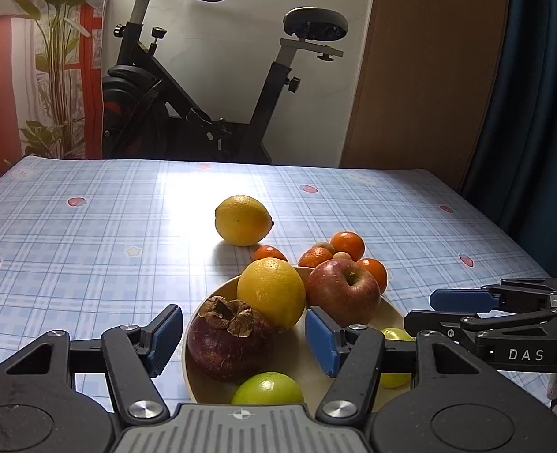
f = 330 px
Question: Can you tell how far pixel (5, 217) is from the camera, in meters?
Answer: 0.326 m.

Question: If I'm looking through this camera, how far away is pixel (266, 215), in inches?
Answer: It's about 13.9 in away.

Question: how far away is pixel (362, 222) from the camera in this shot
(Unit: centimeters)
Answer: The camera is 46.0 cm from pixel (362, 222).

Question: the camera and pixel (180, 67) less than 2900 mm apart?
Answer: yep

